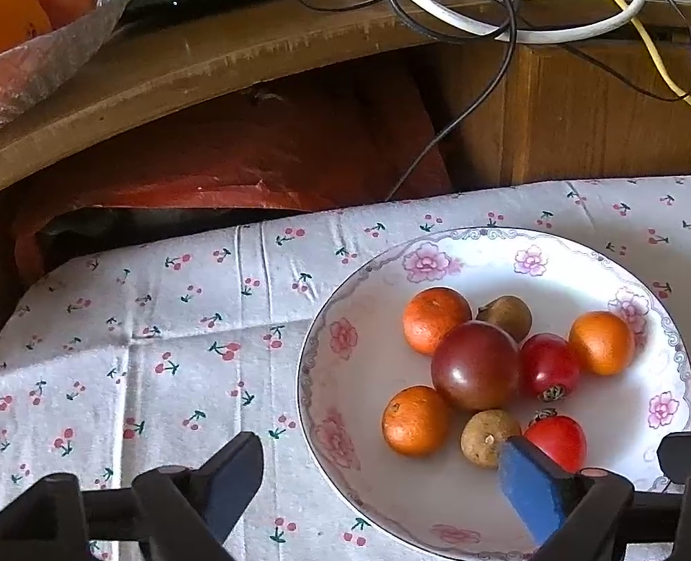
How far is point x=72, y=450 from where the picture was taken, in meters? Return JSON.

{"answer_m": 0.245}

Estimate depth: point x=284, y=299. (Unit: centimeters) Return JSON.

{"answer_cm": 30.3}

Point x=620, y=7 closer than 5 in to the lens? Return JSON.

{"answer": false}

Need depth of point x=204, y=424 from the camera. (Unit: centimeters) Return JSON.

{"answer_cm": 25.2}

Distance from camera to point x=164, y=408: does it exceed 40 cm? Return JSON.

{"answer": false}

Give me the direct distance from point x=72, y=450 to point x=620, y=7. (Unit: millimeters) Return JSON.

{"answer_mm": 417}

